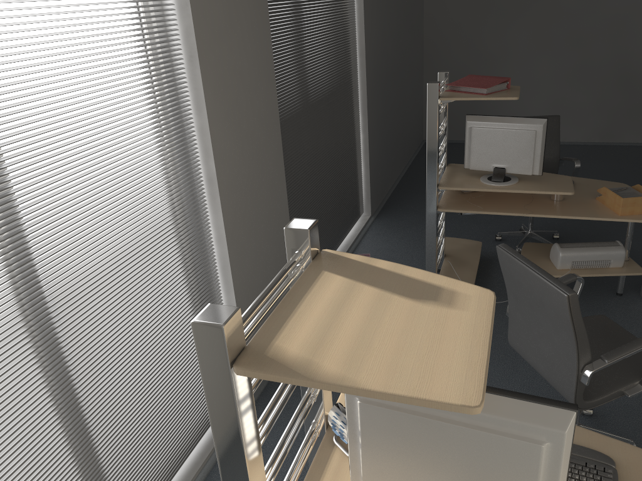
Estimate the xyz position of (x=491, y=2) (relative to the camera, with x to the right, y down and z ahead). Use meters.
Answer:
(2.21, -3.10, 7.22)

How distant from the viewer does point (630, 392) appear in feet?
7.62

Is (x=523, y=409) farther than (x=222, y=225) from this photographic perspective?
No

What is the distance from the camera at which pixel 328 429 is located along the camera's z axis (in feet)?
5.65

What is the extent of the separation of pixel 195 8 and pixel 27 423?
1.75 metres

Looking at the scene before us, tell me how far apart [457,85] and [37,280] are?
110 inches

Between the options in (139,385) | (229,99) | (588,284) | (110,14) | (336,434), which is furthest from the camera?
(588,284)

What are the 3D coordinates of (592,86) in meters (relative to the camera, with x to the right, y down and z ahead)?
(3.53, -2.00, 7.23)

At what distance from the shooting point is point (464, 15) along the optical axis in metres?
7.38

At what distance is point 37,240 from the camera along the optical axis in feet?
5.81

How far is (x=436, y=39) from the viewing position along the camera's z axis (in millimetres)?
7614

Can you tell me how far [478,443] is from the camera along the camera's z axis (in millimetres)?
1215

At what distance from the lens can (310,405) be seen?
1650 mm

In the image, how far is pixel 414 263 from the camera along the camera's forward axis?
15.3 ft

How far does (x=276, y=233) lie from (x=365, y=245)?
70.6 inches

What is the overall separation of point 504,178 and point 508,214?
0.83 ft

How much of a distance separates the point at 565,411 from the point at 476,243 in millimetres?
3557

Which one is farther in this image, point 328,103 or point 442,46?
point 442,46

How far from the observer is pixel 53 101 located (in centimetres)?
179

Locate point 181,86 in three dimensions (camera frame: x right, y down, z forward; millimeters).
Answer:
(-621, -687, 2473)

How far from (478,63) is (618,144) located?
2.14 metres

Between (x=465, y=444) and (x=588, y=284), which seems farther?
(x=588, y=284)

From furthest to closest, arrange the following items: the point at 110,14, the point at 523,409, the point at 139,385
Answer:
the point at 139,385 > the point at 110,14 > the point at 523,409
